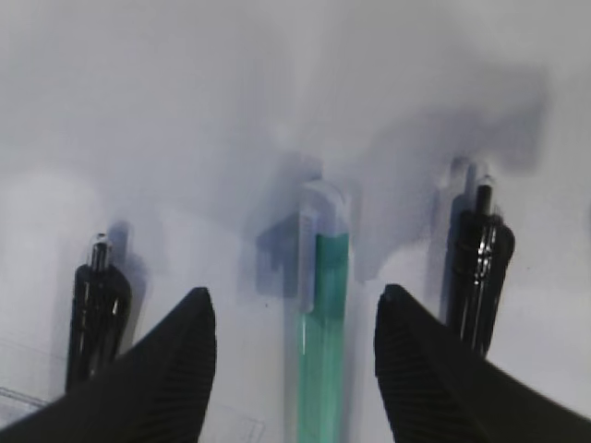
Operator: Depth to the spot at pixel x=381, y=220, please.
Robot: 13.2 cm
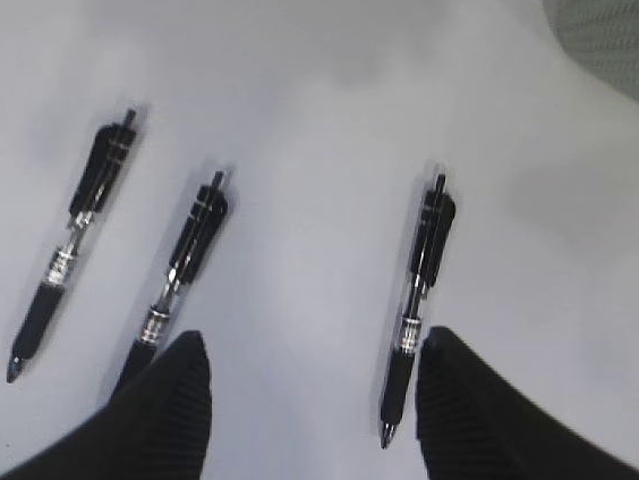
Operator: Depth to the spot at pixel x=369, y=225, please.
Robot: 27.8 cm
